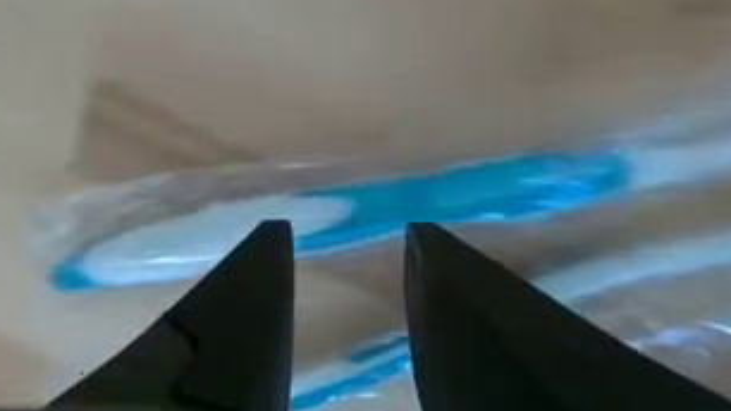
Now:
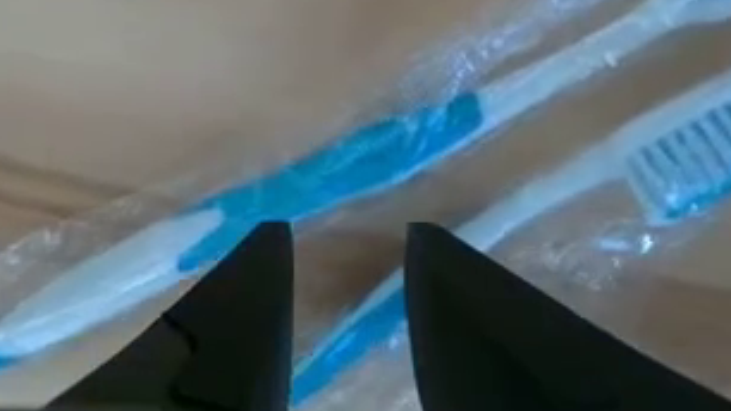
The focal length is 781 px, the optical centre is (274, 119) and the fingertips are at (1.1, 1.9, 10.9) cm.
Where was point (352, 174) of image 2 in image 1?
[488, 199]
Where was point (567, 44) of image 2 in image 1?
out of view
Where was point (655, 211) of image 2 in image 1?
out of view
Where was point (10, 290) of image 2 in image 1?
[114, 221]
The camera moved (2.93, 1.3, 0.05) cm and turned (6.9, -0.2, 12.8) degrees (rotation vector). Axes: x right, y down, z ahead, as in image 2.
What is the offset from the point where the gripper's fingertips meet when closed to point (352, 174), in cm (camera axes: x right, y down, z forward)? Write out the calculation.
In image 1: (488, 199)
Lens distortion: small
Corrected for the turn = (488, 199) rotated by (-6.9, 0.2, -12.8) degrees = (518, 244)
Disparity in x = 518 - 352 = 166 px
Pixels from centre = 518 - 274 = 244 px
Depth = (focal length · move right - pixels from centre · move ahead) / disparity = (781 · 2.93 - 244 · 0.05) / 166 = (2288.33 - 12.2) / 166 = 2276.13 / 166 = 13.7 cm
Right of the camera = (x - centre x) · depth / focal length = (352 - 274) · 13.7 / 781 = 1.4 cm
Down from the camera = (y - centre y) · depth / focal length = (174 - 119) · 13.7 / 781 = 1.0 cm
Offset = (right, down, depth) - fingertips = (1.4, 1.0, 13.7) - (1.1, 1.9, 10.9) = (0.3, -0.9, 2.8) cm
Between the fingers? no
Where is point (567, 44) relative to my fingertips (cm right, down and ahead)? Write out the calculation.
In image 1: out of view, so can't triangulate
Depth by eye ≈ 12.6 cm
Right of the camera = (x - centre x) · depth / focal length = (567 - 274) · 12.6 / 781 = 4.7 cm
Down from the camera = (y - centre y) · depth / focal length = (44 - 119) · 12.6 / 781 = -1.2 cm
Offset = (right, down, depth) - fingertips = (4.7, -1.2, 12.6) - (1.1, 1.9, 10.9) = (3.6, -3.1, 1.7) cm
Between the fingers? no
